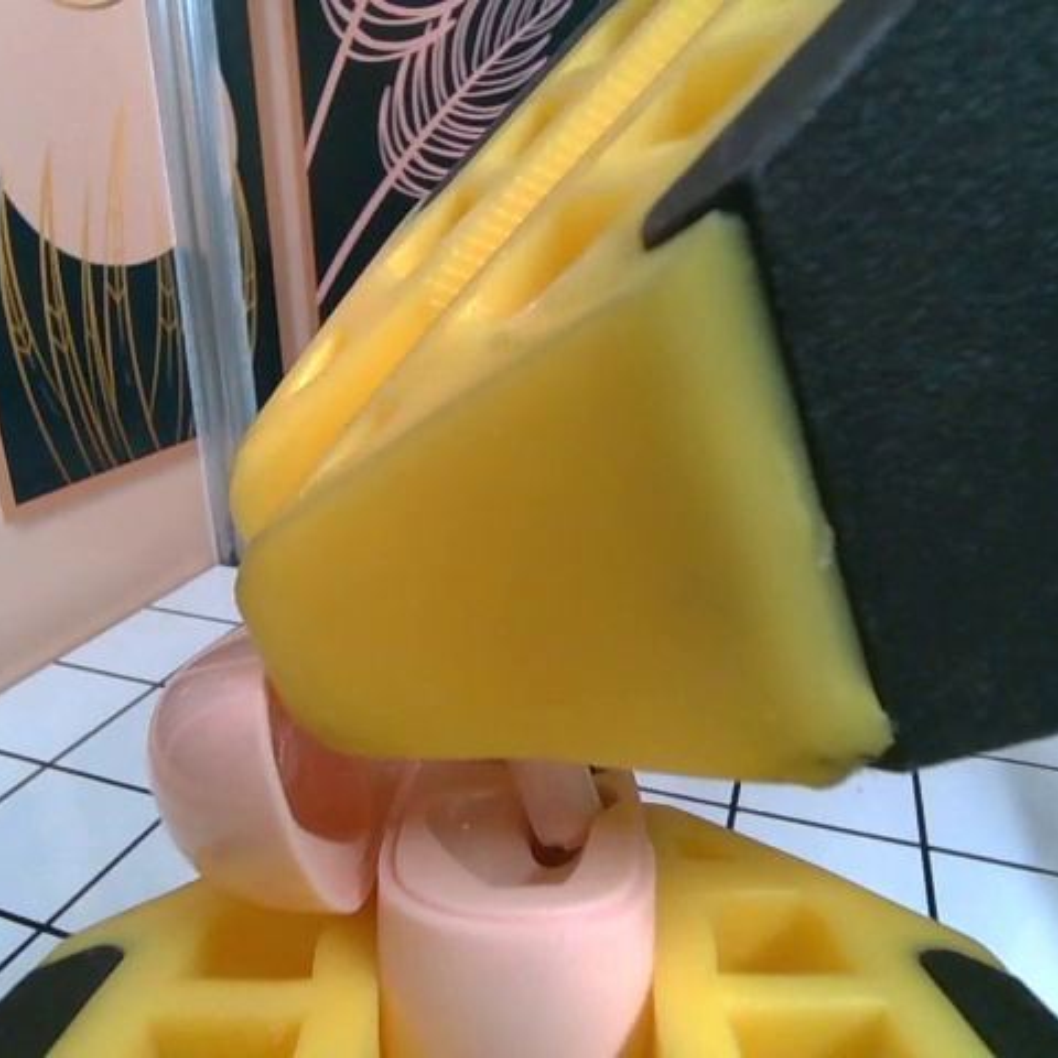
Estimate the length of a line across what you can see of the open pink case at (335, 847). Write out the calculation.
Actual span ≈ 3.7 cm
Endpoints: (153, 781), (650, 963)
Span in the image = sqrt((650 - 153)^2 + (963 - 781)^2) = 529 px
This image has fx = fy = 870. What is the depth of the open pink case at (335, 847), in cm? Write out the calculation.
Depth = focal length * actual span / span in the image = 870 * 3.7 / 529 = 6.1 cm
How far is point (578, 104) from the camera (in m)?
0.066
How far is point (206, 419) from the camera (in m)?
0.828
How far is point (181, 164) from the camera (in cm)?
74.9
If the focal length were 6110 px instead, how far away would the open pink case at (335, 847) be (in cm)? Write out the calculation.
Depth = focal length * actual span / span in the image = 6110 * 3.7 / 529 = 42.7 cm
